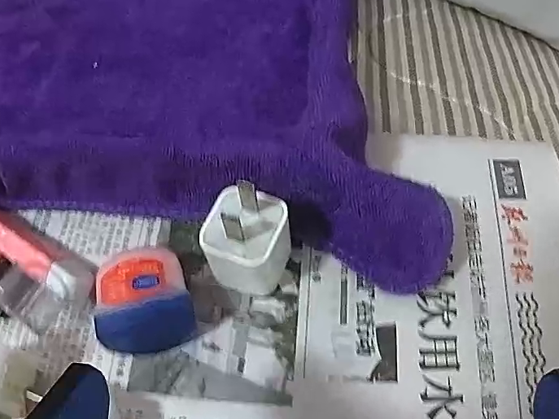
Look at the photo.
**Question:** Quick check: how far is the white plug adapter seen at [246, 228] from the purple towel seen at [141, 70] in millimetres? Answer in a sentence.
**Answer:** The straight-line distance between the white plug adapter seen at [246, 228] and the purple towel seen at [141, 70] is 136 millimeters.

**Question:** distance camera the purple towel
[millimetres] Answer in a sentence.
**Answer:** The z-distance from the camera to the purple towel is 247 millimeters.

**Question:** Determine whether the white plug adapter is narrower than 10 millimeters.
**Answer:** No

